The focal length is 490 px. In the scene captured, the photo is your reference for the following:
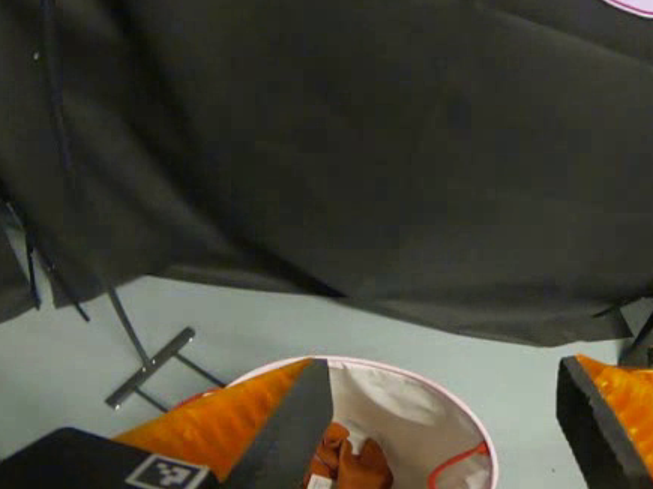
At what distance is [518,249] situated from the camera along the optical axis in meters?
0.97

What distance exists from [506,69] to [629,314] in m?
0.88

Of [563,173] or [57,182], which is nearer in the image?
[563,173]

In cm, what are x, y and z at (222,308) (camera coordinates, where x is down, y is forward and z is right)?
(20.2, 128.1, -28.4)

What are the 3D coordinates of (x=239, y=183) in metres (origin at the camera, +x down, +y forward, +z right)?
(-0.129, 0.937, -0.175)

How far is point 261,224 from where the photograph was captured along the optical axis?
3.378ft

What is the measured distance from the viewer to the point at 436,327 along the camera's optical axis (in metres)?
1.24

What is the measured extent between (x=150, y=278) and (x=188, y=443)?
129.0cm

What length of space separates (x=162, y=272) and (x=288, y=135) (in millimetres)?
641

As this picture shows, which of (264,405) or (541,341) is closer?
(264,405)

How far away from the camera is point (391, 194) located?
903 mm

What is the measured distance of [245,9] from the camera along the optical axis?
2.105 ft

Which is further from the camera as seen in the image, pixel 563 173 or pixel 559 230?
pixel 559 230

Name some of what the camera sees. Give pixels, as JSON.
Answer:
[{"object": "white laundry hamper", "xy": [448, 411]}]

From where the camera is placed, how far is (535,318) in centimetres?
115.2

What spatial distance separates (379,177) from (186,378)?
30.26 inches

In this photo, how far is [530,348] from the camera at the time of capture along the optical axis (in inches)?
48.58

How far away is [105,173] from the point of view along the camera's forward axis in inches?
37.59
